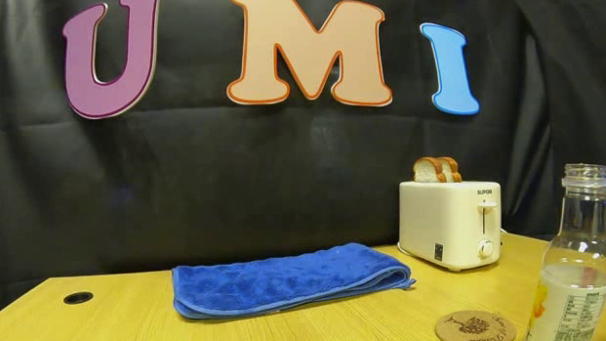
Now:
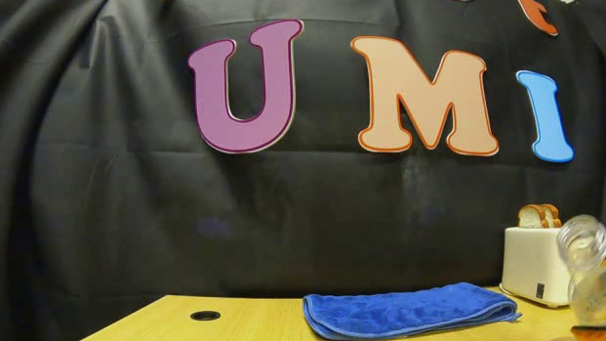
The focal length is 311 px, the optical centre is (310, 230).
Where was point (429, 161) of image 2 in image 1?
[311, 113]
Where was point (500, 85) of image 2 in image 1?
[399, 35]
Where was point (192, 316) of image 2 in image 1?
[66, 299]
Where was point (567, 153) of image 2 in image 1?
[472, 106]
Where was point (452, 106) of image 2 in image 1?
[339, 54]
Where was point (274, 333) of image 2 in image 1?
[139, 314]
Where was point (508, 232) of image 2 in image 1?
[403, 187]
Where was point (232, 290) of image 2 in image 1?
[110, 266]
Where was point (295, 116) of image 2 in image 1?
[157, 72]
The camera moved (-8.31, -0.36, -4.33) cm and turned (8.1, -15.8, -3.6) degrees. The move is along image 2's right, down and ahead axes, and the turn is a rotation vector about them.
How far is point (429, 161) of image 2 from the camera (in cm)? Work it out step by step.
Match in image 1: (311, 113)
Lens distortion: too large to triangulate
Estimated depth ≈ 62.4 cm
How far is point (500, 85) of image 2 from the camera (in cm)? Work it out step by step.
Match in image 1: (399, 35)
Lens distortion: too large to triangulate
Estimated depth ≈ 61.2 cm
